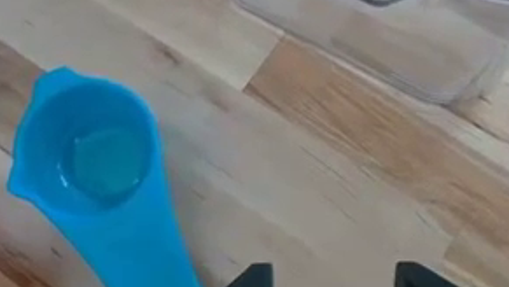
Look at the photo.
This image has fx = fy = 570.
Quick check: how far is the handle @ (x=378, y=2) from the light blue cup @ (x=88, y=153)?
approximately 0.144 m

